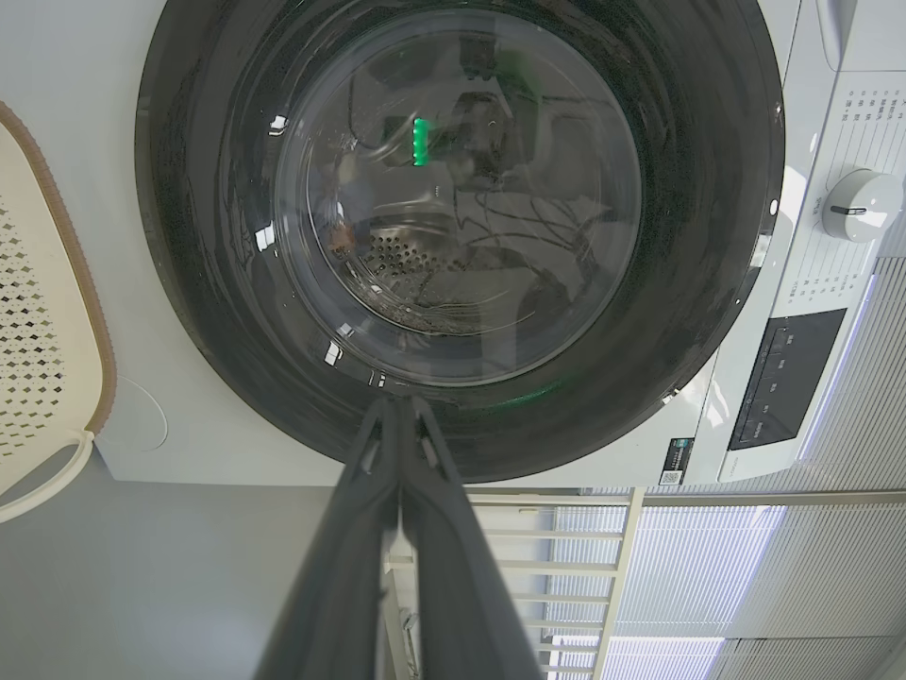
[INFO] the dial width (m): 0.051
[INFO] distance between the dial and the door (m): 0.123
